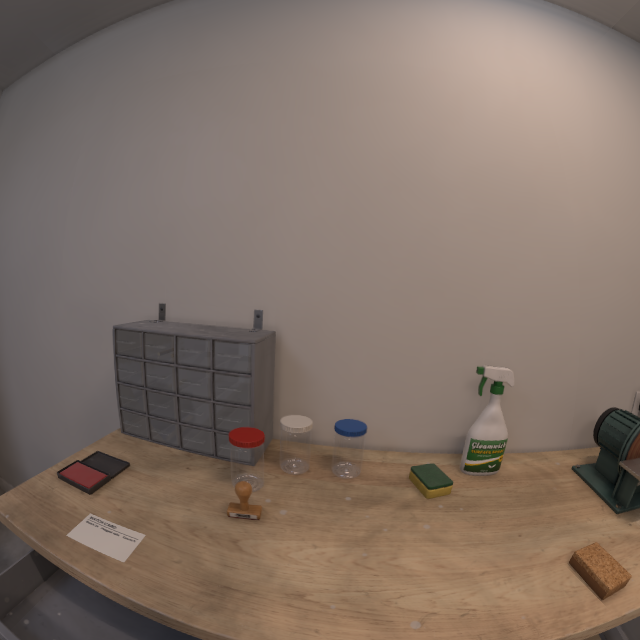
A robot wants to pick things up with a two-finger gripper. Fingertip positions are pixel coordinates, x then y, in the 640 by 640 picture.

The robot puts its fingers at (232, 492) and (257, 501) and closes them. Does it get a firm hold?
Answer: Yes

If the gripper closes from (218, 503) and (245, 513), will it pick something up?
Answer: No

